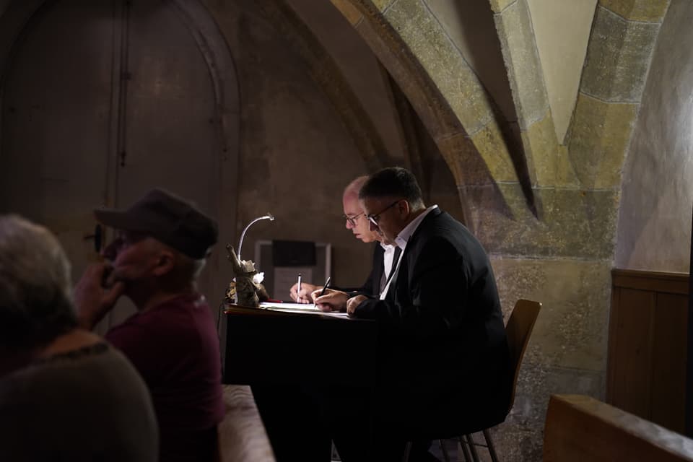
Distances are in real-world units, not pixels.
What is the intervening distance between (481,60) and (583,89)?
655 mm

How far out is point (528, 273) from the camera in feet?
14.8

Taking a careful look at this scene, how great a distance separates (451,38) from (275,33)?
321cm

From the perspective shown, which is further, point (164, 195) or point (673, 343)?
point (673, 343)

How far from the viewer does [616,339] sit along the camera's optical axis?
4.37 m

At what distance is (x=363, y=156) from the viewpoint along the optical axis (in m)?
7.31

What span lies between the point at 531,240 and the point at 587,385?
94 cm

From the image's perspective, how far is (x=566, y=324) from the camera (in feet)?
14.5

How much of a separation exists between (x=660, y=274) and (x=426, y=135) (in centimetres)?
346

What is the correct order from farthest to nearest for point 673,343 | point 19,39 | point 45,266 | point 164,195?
point 19,39
point 673,343
point 164,195
point 45,266

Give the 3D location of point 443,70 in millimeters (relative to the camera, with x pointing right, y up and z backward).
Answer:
(587, 972, -4344)

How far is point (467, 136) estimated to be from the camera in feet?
14.6

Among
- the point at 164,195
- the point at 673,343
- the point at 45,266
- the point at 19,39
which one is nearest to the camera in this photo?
the point at 45,266

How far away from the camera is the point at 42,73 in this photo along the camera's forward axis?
6.64 m

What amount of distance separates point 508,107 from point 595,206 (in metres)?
0.82

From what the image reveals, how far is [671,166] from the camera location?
4.84 metres

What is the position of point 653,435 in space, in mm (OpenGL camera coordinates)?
(683, -455, -1597)

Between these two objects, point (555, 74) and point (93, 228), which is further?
point (93, 228)

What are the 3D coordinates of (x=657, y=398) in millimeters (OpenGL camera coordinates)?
(1740, -938, -4012)

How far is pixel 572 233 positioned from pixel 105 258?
3273 mm

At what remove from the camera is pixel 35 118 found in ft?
21.8

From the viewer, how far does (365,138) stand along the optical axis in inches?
284
